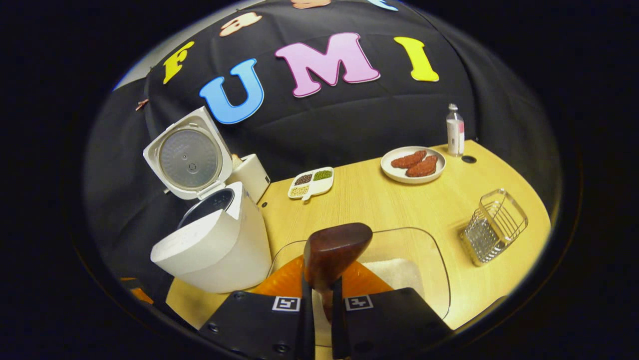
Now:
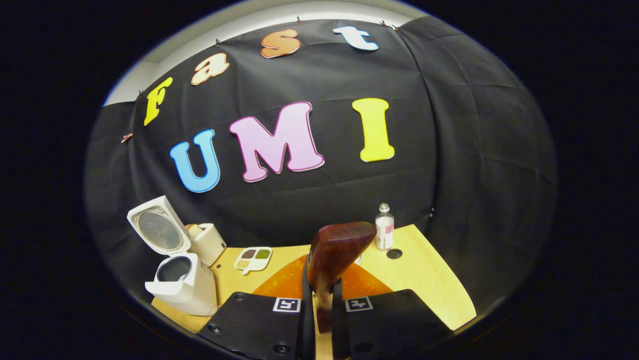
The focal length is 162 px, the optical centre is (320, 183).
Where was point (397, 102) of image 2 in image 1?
[429, 44]
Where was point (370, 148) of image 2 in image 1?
[418, 70]
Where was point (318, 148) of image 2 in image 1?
[372, 64]
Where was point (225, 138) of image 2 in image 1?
[270, 62]
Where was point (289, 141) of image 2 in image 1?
[343, 58]
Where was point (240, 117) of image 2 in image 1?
[286, 45]
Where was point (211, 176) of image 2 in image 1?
[253, 100]
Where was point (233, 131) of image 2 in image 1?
[279, 55]
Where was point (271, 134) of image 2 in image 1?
[323, 53]
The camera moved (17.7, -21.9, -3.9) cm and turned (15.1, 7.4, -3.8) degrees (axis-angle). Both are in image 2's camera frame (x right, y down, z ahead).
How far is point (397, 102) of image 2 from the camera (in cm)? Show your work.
Match in image 1: (429, 44)
Lens distortion: too large to triangulate
Depth ~ 59.0 cm
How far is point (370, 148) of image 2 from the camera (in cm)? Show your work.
Match in image 1: (418, 70)
Lens distortion: too large to triangulate
Depth ~ 64.4 cm
